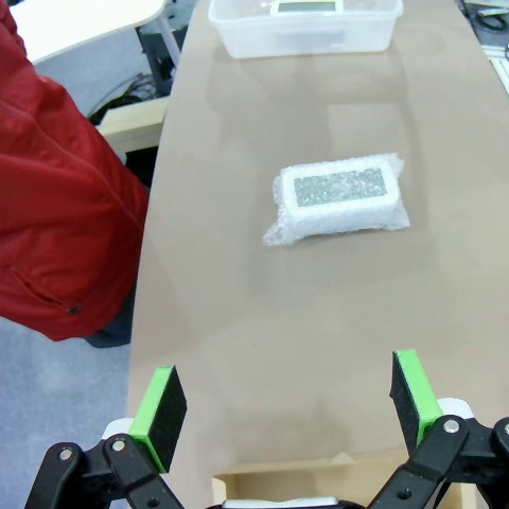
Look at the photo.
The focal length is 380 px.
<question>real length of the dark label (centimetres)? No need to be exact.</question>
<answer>approximately 11cm</answer>
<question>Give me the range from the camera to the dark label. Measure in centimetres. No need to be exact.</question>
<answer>approximately 45cm</answer>
